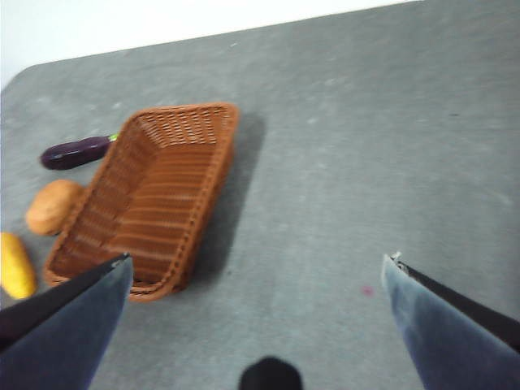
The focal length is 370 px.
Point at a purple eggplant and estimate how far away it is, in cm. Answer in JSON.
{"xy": [75, 151], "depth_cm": 60.4}
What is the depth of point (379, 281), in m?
0.371
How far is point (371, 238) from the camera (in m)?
0.400
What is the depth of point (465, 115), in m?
0.461
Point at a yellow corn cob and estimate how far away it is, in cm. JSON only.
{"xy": [16, 266], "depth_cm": 49.7}
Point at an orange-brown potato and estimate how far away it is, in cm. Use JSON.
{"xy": [53, 206], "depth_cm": 51.8}
